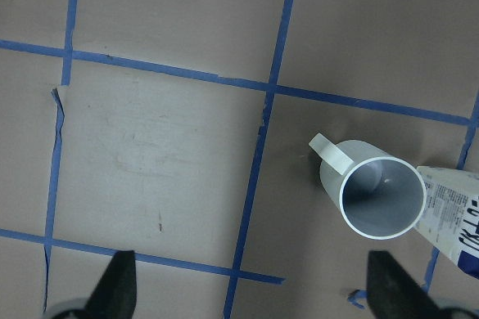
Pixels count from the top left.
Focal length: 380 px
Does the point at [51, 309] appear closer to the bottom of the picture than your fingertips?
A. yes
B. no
A
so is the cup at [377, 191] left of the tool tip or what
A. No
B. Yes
A
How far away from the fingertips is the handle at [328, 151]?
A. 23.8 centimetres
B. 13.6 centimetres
A
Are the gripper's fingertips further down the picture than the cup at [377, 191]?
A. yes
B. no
A
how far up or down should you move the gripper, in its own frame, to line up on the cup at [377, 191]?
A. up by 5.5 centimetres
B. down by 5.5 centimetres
B
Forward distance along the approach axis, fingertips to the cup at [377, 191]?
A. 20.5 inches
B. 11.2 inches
B
